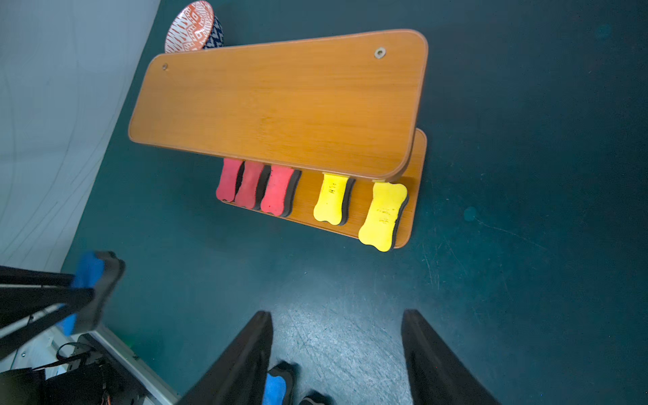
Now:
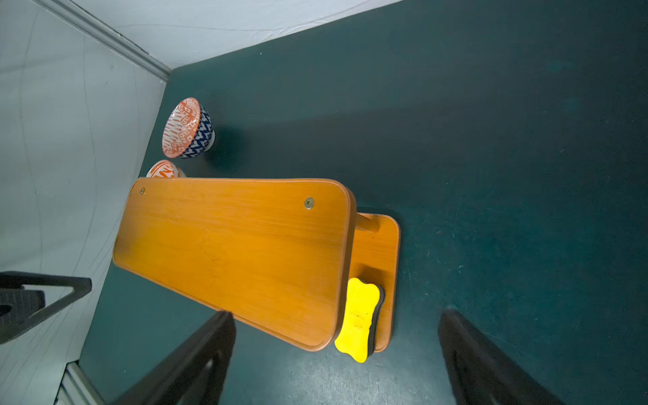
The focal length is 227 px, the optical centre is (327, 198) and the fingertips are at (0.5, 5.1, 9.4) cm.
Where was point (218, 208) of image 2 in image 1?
[266, 71]
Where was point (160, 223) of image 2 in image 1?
[192, 95]
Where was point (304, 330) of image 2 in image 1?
[373, 163]
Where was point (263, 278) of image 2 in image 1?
[324, 127]
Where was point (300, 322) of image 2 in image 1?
[368, 157]
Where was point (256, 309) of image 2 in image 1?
[317, 154]
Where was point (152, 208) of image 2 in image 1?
[179, 82]
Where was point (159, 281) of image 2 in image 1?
[194, 150]
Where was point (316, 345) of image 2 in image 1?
[386, 173]
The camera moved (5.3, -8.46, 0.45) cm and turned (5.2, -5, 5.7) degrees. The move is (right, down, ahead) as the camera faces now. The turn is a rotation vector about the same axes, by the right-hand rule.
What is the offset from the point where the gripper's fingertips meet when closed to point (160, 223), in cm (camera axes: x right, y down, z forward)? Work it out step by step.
Match in image 1: (192, 95)
Lens distortion: small, but non-square pixels can throw off triangulation
Depth ≈ 23.4 cm
Right of the camera ≈ -17.3 cm
Down from the camera ≈ 2.4 cm
From the fingertips = (right, down, depth) − fingertips = (-17.3, 2.4, 23.4) − (0.5, 5.1, 9.4) = (-17.8, -2.7, 14.0) cm
Would closing now pinch that exact spot? no
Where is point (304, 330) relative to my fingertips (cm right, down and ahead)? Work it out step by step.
Match in image 1: (373, 163)
Lens distortion: small
Corrected for the turn = (373, 163) rotated by (-5.2, 5, -5.7) degrees = (391, 178)
Disparity in y = 178 − 330 = -152 px
Pixels from centre = 178 − 198 = -20 px
Depth = (focal length × move down − pixels from centre × move ahead) / disparity = (227 × (-8.46) − (-20) × 0.45) / (-152) = (-1920.42 − (-9)) / (-152) = -1911.42 / (-152) = 12.6 cm
Right of the camera ≈ -1.3 cm
Down from the camera ≈ 6.8 cm
From the fingertips = (right, down, depth) − fingertips = (-1.3, 6.8, 12.6) − (0.5, 5.1, 9.4) = (-1.8, 1.7, 3.2) cm
Would closing now pinch that exact spot? no
